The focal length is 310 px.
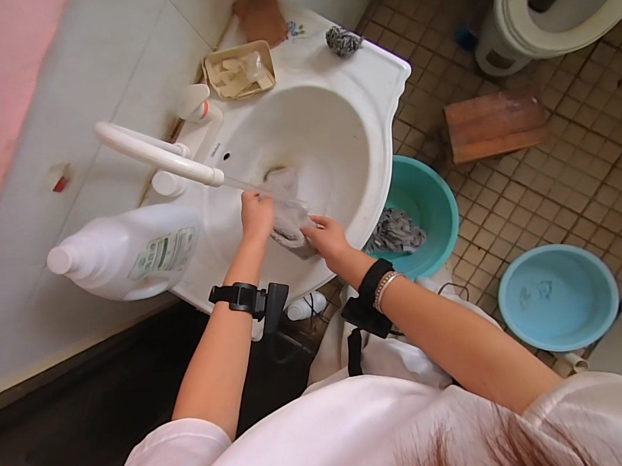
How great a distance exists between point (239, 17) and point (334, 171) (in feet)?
1.108

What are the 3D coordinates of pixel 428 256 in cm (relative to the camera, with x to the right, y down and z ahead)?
(45.2, 9.2, 119.6)

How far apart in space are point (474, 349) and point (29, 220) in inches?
22.73

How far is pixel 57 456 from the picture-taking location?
0.533 m

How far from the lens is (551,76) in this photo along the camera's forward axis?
1.234 meters

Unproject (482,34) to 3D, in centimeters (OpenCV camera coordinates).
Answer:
(66.1, -76.8, 119.6)

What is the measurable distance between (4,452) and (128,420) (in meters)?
0.215

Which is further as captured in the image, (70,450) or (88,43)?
(70,450)

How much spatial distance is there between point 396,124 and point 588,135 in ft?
2.394

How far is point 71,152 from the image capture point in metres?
0.440

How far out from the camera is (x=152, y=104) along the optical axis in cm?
52.2

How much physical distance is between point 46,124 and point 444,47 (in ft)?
4.750

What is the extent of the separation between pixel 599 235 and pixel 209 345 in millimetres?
1521

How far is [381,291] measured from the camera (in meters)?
0.389

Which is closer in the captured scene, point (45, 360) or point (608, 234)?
point (45, 360)

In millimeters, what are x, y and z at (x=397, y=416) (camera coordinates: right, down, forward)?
(89, 188, 317)

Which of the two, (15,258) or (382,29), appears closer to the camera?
(15,258)

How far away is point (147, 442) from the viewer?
0.297 m

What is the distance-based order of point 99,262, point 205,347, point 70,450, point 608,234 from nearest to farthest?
point 205,347 → point 99,262 → point 70,450 → point 608,234

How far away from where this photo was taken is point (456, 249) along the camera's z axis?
127.0 centimetres

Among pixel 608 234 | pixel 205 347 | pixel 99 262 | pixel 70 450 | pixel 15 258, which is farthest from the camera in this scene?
pixel 608 234

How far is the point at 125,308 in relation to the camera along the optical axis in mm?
789

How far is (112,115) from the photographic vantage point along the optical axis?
1.538 feet
